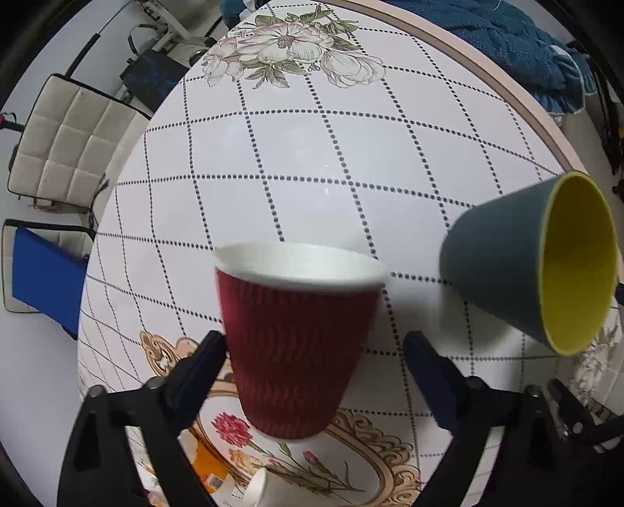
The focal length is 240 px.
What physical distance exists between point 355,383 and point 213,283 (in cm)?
13.2

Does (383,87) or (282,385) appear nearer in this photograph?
(282,385)

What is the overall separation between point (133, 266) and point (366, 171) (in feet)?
0.741

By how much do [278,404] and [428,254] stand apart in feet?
0.422

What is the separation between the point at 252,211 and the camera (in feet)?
0.540

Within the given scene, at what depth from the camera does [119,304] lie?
198 millimetres

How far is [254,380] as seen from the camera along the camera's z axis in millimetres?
97

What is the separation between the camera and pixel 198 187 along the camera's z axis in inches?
6.71

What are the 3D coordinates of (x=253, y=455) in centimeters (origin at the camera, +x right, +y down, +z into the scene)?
(-6.2, 19.7, 18.4)

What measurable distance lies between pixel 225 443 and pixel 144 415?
7.90 inches

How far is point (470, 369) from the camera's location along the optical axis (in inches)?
5.78

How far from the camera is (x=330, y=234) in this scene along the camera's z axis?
0.516ft

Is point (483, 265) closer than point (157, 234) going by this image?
Yes

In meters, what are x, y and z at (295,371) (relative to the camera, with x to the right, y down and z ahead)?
(-0.008, 0.043, 0.090)

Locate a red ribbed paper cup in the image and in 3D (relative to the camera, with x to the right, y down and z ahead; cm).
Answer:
(293, 351), at (-0.8, 3.3, 8.6)

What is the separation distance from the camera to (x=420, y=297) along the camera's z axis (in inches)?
5.93

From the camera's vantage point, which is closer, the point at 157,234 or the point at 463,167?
the point at 463,167

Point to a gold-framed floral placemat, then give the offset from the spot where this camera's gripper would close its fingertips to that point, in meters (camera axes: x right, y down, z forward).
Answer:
(374, 460), offset (0.059, 0.151, 0.035)

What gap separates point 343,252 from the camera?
153 mm
